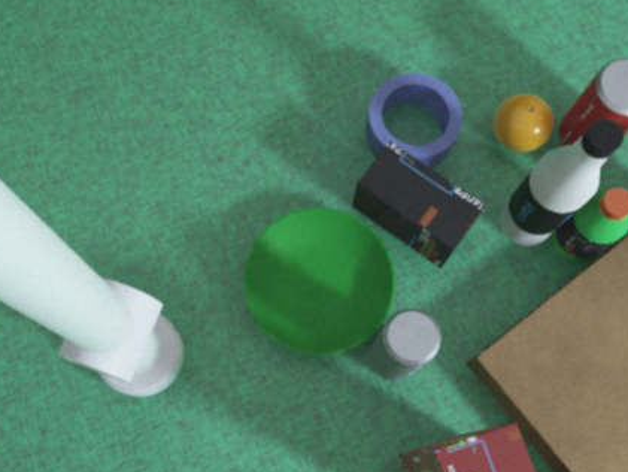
Between the can at column 612, row 99 and the bowl at column 319, row 281, what's the distance? I need it in centimetres.
Answer:
35.7 cm.
Between the surface at column 542, row 432 and the surface at column 21, row 212, what's the distance? I need it in centimetres.
Answer:
56.6 cm.
Between the surface at column 158, row 438 and the surface at column 594, row 445, what's the distance? I need it in centimetres.
Answer:
43.9 cm.
